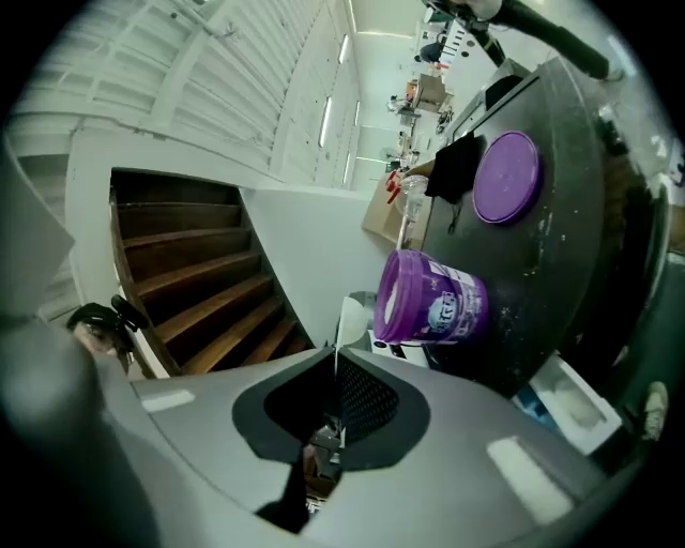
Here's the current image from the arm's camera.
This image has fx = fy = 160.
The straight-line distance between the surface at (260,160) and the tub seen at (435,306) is 2.48 m.
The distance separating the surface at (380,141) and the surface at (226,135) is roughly 5.40 m.
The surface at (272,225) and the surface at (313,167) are 2.55 m apart.
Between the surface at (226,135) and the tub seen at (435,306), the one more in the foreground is the tub seen at (435,306).
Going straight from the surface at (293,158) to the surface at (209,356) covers 3.00 m.
